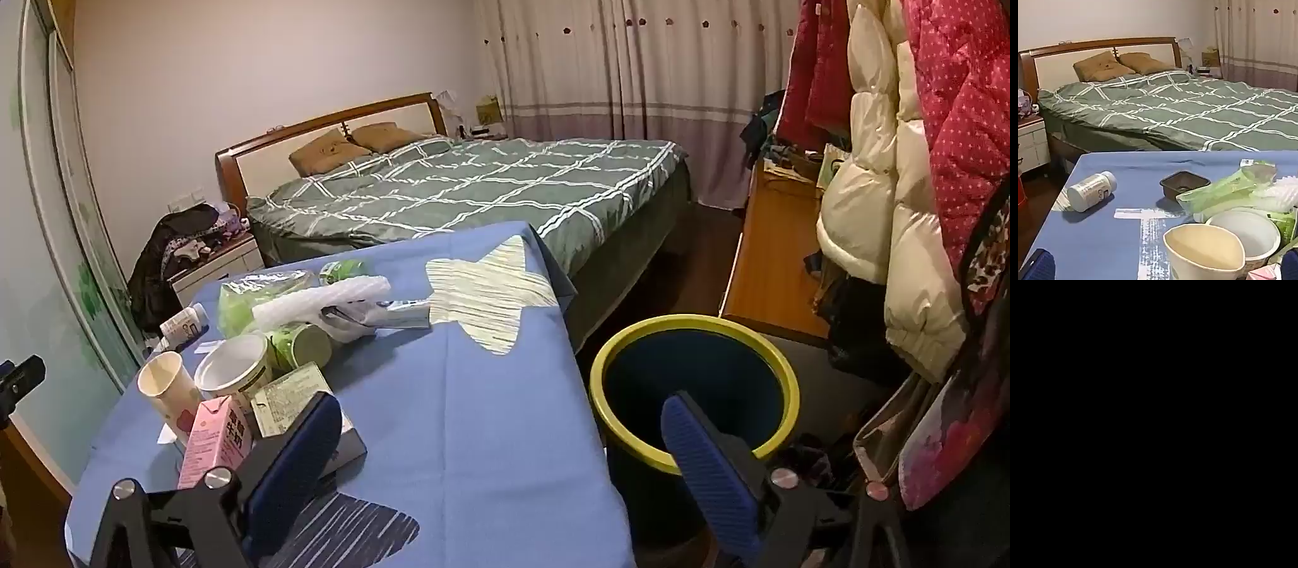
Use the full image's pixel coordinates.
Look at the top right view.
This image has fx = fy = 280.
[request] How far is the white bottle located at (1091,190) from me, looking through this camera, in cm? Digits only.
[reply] 44.3
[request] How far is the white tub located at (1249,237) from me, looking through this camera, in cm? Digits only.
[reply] 35.4
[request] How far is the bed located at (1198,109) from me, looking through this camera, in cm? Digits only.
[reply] 167.9
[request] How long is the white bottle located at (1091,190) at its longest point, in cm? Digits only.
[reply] 9.1
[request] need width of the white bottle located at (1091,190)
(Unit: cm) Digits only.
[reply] 4.7
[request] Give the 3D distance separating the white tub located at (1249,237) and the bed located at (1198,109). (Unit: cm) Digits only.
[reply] 141.9
